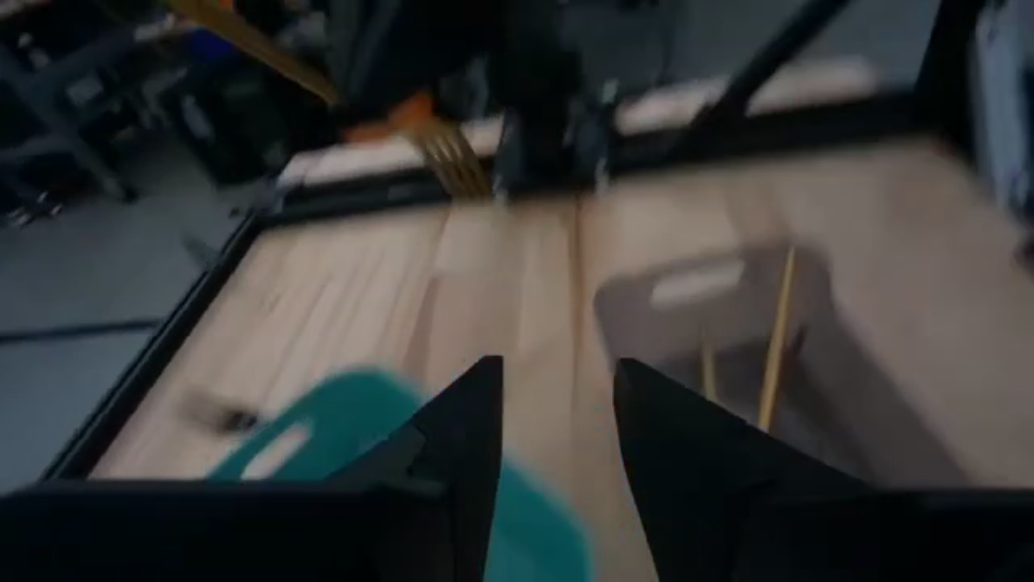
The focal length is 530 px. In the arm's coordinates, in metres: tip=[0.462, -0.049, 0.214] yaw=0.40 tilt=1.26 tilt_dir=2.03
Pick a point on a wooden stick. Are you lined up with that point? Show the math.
Wooden stick: pixel (773, 364)
Where the gripper would land if lowered vertically: below the picture
Error right in the picture ≈ 0.100 m
Error up in the picture ≈ 0.125 m
Picture right, in the arm's axes = (cos(yaw), sin(yaw)) = (cos(0.40), sin(0.40)) = (0.921, 0.389)
Picture up, in the arm's axes = (-sin(yaw), cos(yaw)) = (-0.389, 0.921)
Move = error right × picture right + error up × picture up = 0.100 × (0.921, 0.389) + 0.125 × (-0.389, 0.921) = (0.043, 0.154) m
Target = tip + move = (0.462, -0.049) + (0.043, 0.154) = (0.505, 0.105) m
Distance to move = √(0.043² + 0.154²) = 0.160 m
Lined up (within 0.02 m)? 0.160 ≥ 0.02, so no
